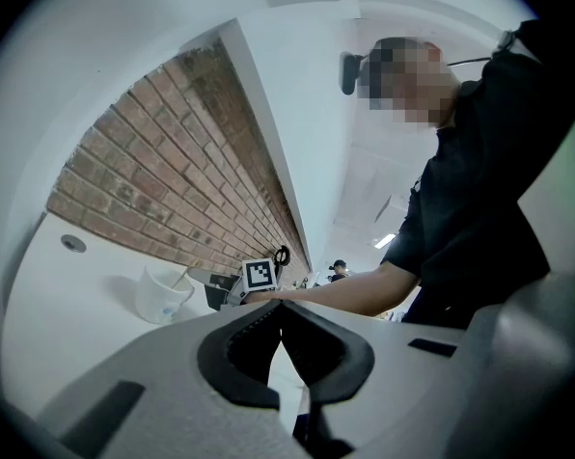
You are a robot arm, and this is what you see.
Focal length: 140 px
Say which is more distant from the camera: the cup at (160,293) or the point at (394,134). Answer: point at (394,134)
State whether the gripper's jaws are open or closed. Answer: The gripper looks slightly open, with a narrow gap between its jaws.
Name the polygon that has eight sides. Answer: An octagon.
I'd like to know the distance between the point at (229,127) and the cup at (160,293). [centimetres] Answer: 59.3
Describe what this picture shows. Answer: A wide-angle view from a gripper shows a person in a black top reaching over a white table with a white cup on it, near a brick wall.
Could you estimate how far the point at (243,112) is from the camera, in centimetres? Answer: 49.6
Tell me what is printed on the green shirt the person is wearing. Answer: The shirt is black, not green.
When you look at this picture and think about how far things are from the camera, which would you say is nearer, the point at (229,127) or the point at (258,197)? Answer: point at (229,127)
